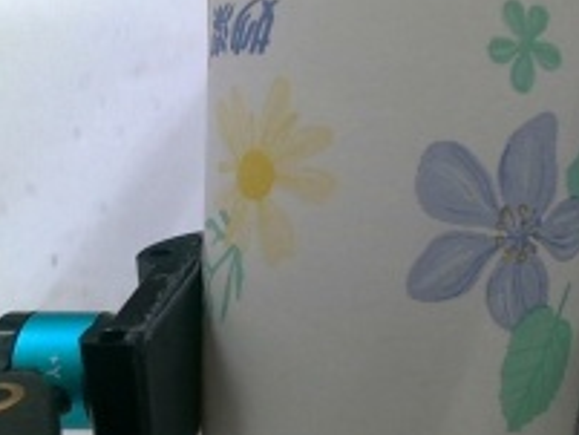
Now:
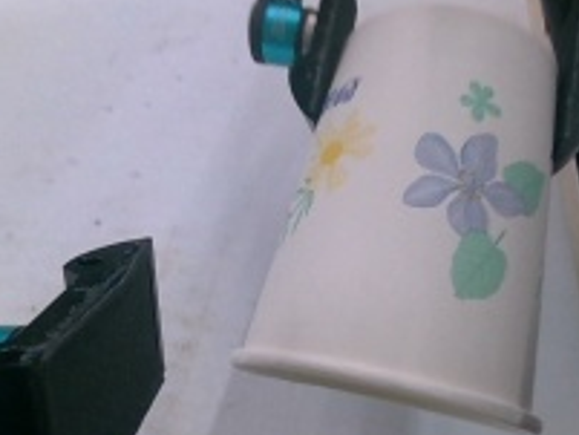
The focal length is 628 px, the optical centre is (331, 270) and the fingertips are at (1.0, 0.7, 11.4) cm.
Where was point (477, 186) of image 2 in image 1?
[530, 227]
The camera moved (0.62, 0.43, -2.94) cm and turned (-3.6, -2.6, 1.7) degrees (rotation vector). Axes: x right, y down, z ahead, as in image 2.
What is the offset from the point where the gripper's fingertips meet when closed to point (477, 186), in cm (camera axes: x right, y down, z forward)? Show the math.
Same point in image 1: (530, 227)
Lens distortion: small
With the camera's turn undone = (530, 227) rotated by (3.6, 2.6, -1.7) degrees = (561, 180)
Shift in x = 561 - 477 = 84 px
Pixels from centre = 561 - 331 = 230 px
Depth = (focal length * move right - pixels from centre * move ahead) / shift = (628 * 0.62 - 230 * (-2.94)) / 84 = (389.36 - (-676.2)) / 84 = 1065.56 / 84 = 12.7 cm
Right of the camera = (x - centre x) * depth / focal length = (477 - 331) * 12.7 / 628 = 3.0 cm
Down from the camera = (y - centre y) * depth / focal length = (186 - 270) * 12.7 / 628 = -1.7 cm
Offset = (right, down, depth) - fingertips = (3.0, -1.7, 12.7) - (1.0, 0.7, 11.4) = (2.0, -2.4, 1.3) cm
Is that point where the fingertips would close? no
